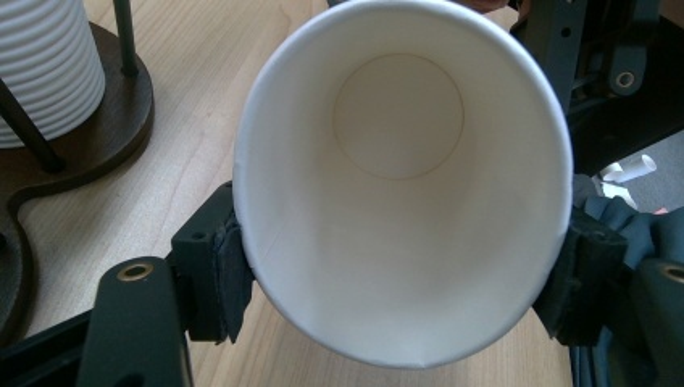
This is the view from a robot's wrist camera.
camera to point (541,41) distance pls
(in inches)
Roughly 4.2 in from the viewpoint.
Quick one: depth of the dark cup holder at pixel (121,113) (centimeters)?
The camera is 17.5 cm from the dark cup holder at pixel (121,113).
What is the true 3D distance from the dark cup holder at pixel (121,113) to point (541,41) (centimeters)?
Around 18.5 cm.
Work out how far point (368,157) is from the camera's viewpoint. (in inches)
Its depth is about 4.8 in.
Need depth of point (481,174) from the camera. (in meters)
It's about 0.094 m away.
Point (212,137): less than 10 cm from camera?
no
